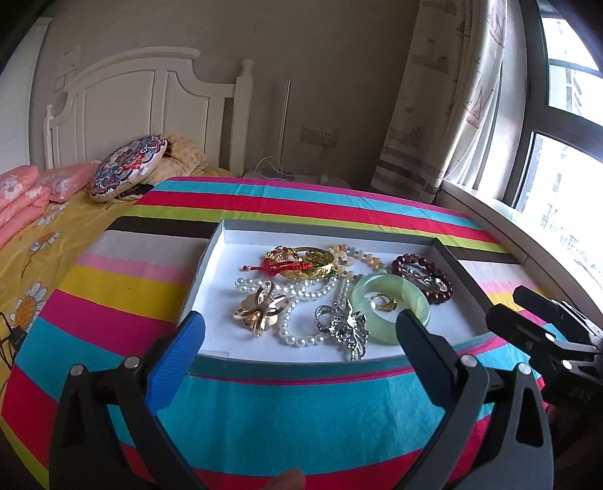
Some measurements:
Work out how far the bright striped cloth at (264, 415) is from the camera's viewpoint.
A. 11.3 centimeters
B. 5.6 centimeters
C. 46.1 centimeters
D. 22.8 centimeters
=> A. 11.3 centimeters
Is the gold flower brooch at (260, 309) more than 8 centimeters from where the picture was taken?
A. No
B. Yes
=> B. Yes
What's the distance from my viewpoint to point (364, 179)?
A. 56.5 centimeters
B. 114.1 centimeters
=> B. 114.1 centimeters
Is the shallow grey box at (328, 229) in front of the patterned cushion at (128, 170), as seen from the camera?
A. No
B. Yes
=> B. Yes
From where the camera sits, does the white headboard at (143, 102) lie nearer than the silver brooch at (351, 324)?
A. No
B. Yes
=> A. No
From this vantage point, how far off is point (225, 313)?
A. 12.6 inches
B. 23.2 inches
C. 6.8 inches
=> C. 6.8 inches
